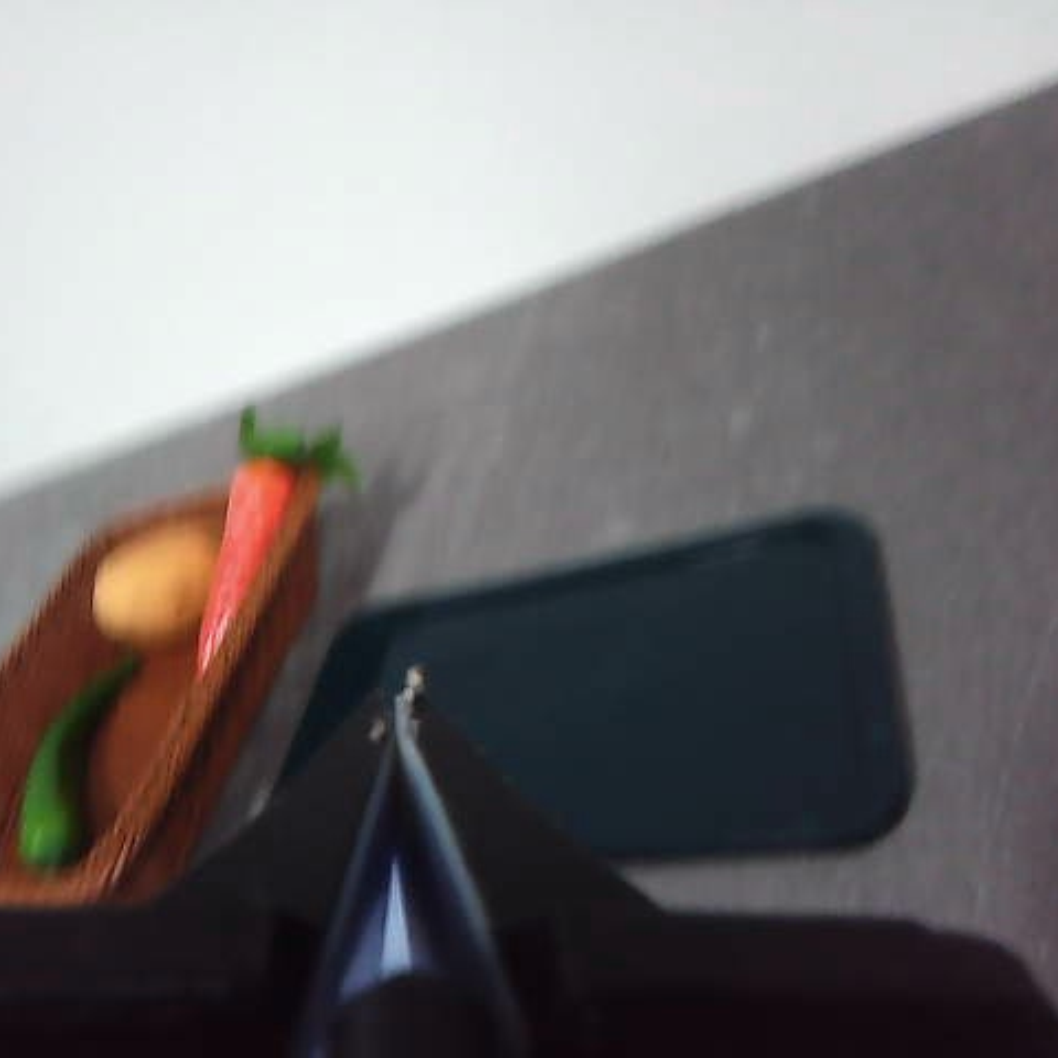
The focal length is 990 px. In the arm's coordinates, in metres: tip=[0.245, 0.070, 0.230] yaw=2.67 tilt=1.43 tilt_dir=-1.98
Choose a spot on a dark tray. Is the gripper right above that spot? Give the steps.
Dark tray: at (666, 706)
Where the gripper would land: below the image
Gap right in the image: about 0.024 m
Gap up in the image: about 0.197 m
Image right, in the arm's axes = (cos(yaw), sin(yaw)) = (cos(2.67), sin(2.67)) = (-0.891, 0.454)
Image up, in the arm's axes = (-sin(yaw), cos(yaw)) = (-0.454, -0.891)
Move = gap right * image right + gap up * image up = 0.024 * (-0.891, 0.454) + 0.197 * (-0.454, -0.891) = (-0.111, -0.165) m
Goal = tip + move = (0.245, 0.070) + (-0.111, -0.165) = (0.134, -0.095) m
Length of the move = sqrt((-0.111)^2 + (-0.165)^2) = 0.199 m
Lined up (within 0.02 m)? 0.199 >= 0.02, so no
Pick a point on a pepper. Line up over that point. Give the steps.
Pepper: at (67, 772)
Where the gripper would land: below the image
Gap right in the image: about -0.278 m
Gap up in the image: about 0.286 m
Image right, in the arm's axes = (cos(yaw), sin(yaw)) = (cos(2.67), sin(2.67)) = (-0.891, 0.454)
Image up, in the arm's axes = (-sin(yaw), cos(yaw)) = (-0.454, -0.891)
Move = gap right * image right + gap up * image up = -0.278 * (-0.891, 0.454) + 0.286 * (-0.454, -0.891) = (0.118, -0.381) m
Goal = tip + move = (0.245, 0.070) + (0.118, -0.381) = (0.363, -0.311) m
Length of the move = sqrt(0.118^2 + (-0.381)^2) = 0.399 m
Lined up before moving (within 0.02 m)? 0.399 >= 0.02, so no
